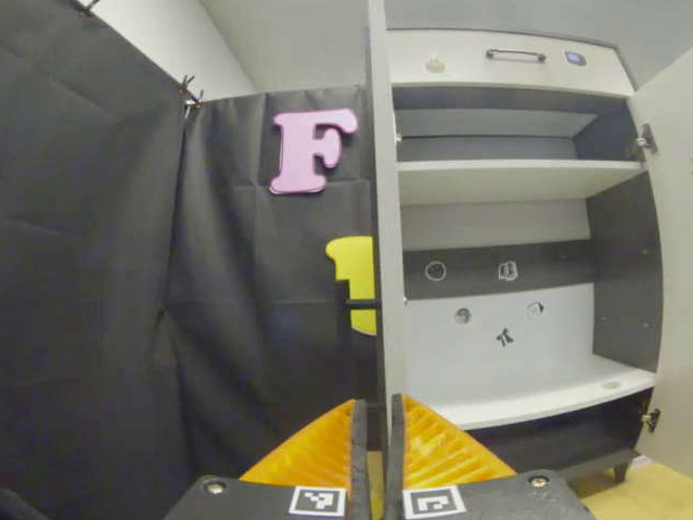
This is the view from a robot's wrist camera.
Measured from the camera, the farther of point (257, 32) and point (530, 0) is point (257, 32).
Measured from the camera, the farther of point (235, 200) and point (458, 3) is point (458, 3).
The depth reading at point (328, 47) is 1956 millimeters.
